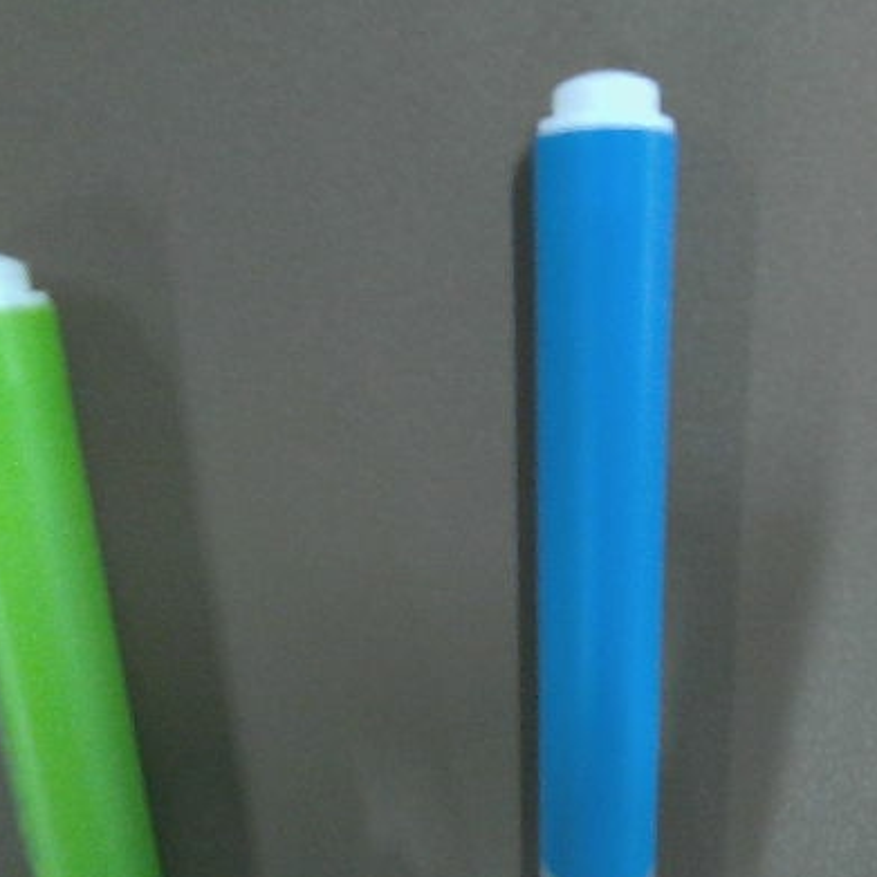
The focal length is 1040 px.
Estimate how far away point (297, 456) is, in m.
0.130
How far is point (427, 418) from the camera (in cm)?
13.0
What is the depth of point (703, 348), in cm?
13.0
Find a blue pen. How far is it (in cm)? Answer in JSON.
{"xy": [604, 140], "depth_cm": 11.1}
